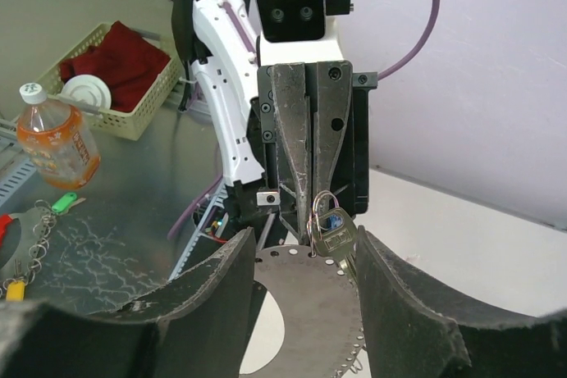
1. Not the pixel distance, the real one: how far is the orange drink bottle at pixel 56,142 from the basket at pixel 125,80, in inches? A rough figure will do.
My estimate is 12 in.
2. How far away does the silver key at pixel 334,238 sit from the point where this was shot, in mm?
Looks like 168 mm.
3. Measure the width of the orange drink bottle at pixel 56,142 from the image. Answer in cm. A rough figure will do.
It measures about 10 cm.
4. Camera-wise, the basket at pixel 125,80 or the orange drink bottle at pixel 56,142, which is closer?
Closer: the orange drink bottle
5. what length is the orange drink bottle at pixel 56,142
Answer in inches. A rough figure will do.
About 8 in, I think.
